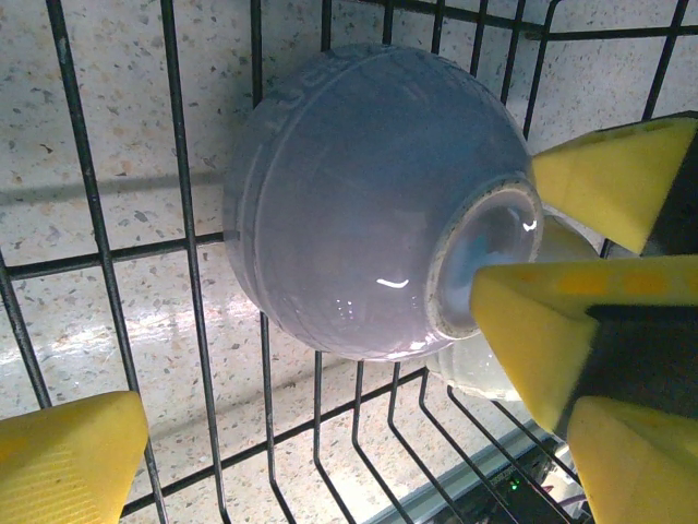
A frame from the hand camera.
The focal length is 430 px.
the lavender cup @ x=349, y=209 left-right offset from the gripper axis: left by 0.2 centimetres
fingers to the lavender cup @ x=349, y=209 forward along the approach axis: 3.5 centimetres
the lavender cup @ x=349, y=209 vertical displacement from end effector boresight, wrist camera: up by 3.6 centimetres
